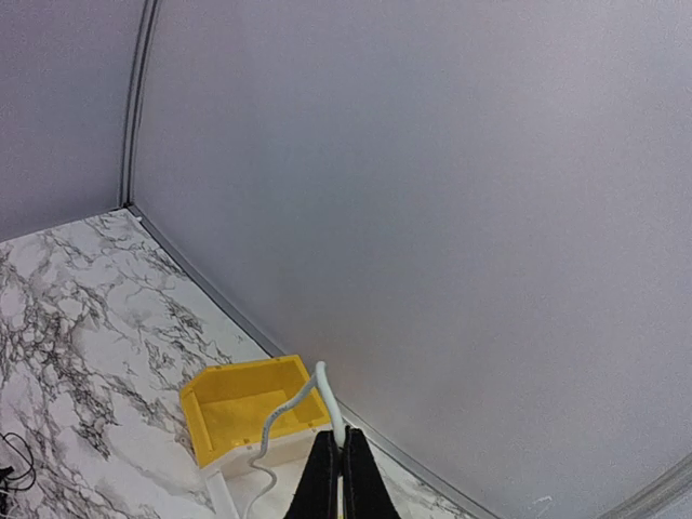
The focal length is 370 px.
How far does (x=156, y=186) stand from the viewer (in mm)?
763

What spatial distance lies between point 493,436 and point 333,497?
1.543ft

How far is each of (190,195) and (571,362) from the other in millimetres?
687

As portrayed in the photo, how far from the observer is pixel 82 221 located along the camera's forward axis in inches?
28.42

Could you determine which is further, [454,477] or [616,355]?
[454,477]

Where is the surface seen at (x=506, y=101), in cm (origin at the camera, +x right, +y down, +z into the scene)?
(17.4, -16.0, 33.4)

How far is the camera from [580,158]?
0.306 meters

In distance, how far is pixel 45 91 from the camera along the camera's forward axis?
552 mm

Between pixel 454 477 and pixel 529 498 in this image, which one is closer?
pixel 529 498

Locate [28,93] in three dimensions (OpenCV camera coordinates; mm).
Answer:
(-620, -329, 521)

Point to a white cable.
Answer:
(325,395)

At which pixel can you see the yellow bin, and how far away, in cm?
(251, 415), 50.3 cm

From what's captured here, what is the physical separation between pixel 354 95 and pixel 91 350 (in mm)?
537

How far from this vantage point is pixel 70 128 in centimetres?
64.7

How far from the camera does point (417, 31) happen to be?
0.364 m

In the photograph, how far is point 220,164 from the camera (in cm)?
61.2

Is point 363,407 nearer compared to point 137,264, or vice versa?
point 363,407

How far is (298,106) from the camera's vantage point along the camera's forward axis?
0.486 meters

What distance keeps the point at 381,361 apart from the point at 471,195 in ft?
0.877
